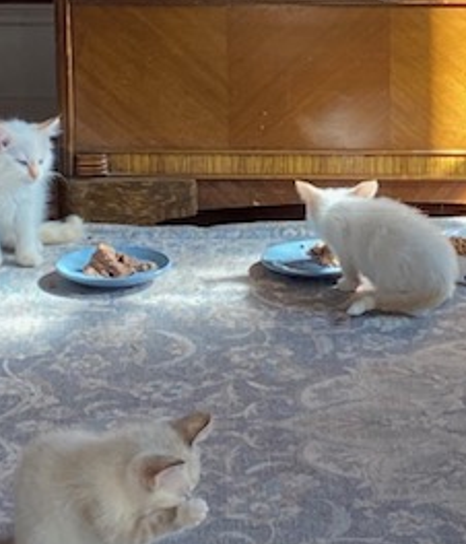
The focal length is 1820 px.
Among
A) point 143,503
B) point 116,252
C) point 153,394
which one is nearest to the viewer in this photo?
point 143,503

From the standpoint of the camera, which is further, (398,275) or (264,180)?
(264,180)

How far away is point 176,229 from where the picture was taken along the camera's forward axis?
13.8ft

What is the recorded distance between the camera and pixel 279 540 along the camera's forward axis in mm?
2481

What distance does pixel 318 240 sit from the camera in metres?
3.87

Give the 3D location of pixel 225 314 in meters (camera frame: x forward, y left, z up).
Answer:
(3.52, 0.01, -0.08)

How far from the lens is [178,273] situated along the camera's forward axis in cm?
383

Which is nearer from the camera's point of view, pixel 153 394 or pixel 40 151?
pixel 153 394

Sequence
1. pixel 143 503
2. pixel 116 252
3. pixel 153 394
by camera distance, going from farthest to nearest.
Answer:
pixel 116 252 > pixel 153 394 > pixel 143 503

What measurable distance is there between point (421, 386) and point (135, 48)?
4.57 ft

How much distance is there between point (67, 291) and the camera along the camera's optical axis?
3688 mm

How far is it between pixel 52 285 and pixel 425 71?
1.03m

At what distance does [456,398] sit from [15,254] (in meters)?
1.28

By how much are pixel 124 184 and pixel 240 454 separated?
60.1 inches

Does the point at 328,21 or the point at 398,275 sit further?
the point at 328,21

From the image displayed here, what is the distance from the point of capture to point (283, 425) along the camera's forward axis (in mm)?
2918

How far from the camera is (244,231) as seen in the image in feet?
13.7

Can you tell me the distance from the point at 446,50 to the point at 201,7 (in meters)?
0.56

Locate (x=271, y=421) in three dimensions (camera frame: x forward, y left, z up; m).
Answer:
(2.94, -0.06, -0.24)

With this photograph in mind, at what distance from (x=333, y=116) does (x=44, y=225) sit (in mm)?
706

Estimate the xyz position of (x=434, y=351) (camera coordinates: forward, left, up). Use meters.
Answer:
(3.28, -0.36, -0.14)

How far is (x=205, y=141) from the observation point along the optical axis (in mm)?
4220

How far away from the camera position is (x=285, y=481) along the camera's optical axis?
8.82 ft
